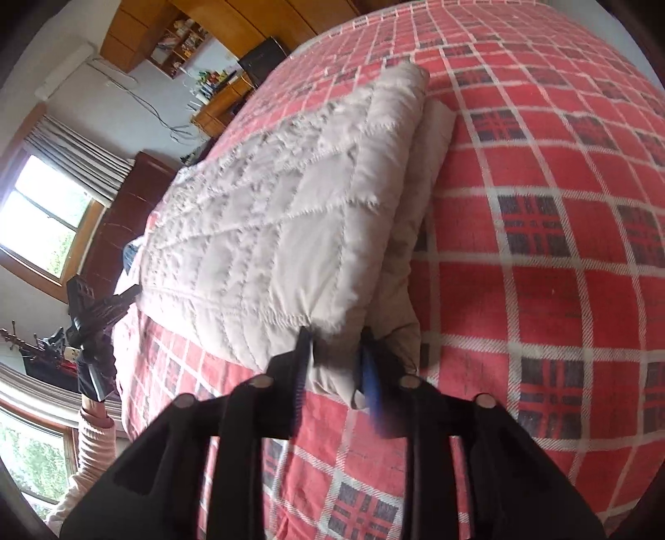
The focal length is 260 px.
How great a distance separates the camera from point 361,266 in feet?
0.388

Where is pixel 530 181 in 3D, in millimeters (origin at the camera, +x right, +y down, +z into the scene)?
(139, -61, 129)

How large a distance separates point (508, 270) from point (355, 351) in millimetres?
100

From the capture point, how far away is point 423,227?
0.163m

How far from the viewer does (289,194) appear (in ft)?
0.567

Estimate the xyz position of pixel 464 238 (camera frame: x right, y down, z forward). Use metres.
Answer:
(0.083, -0.019, 0.145)

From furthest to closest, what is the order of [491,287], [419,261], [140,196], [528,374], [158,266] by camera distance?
[140,196] → [158,266] → [419,261] → [491,287] → [528,374]

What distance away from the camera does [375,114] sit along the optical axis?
15.0 centimetres

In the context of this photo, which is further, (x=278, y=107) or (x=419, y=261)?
(x=278, y=107)

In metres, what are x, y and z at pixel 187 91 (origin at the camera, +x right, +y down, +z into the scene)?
(-1.912, -2.340, 2.313)

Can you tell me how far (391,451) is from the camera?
0.114 m

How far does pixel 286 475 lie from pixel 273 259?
15.6cm

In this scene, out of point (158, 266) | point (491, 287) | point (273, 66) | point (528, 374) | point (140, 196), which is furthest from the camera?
point (140, 196)

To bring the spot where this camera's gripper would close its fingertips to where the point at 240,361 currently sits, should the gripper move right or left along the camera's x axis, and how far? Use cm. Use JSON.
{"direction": "left", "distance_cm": 6.6}

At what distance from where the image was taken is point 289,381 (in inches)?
3.08

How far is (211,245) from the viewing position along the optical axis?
21.3 centimetres

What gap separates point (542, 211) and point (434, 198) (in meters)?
0.080

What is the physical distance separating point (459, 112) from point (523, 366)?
0.219m

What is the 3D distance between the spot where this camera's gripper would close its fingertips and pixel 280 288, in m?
0.042

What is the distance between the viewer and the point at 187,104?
237.2 centimetres

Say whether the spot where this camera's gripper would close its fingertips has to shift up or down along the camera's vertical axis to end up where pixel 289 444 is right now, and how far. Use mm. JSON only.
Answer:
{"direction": "down", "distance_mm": 88}

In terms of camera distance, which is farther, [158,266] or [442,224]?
[158,266]

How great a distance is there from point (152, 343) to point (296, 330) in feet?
1.201

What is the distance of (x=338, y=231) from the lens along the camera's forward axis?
0.131 metres

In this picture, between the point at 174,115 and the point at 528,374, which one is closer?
the point at 528,374

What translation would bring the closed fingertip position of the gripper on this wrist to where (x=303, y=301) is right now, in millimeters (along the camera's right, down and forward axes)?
(-16, -20, 0)

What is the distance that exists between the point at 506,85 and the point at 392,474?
0.350 metres
